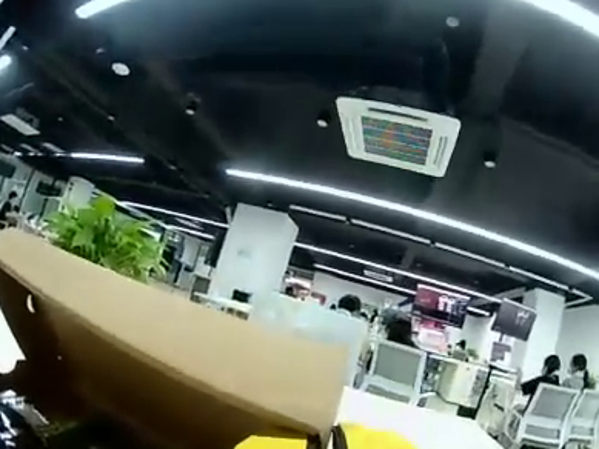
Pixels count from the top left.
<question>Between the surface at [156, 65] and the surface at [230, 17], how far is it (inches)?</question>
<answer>42.6</answer>
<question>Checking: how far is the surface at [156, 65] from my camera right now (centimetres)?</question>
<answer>269.9</answer>
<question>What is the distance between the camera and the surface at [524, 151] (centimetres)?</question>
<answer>233.1</answer>
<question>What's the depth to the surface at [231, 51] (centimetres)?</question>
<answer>240.3</answer>
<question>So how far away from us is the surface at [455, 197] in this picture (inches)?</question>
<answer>137.2</answer>
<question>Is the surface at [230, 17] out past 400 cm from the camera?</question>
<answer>no</answer>
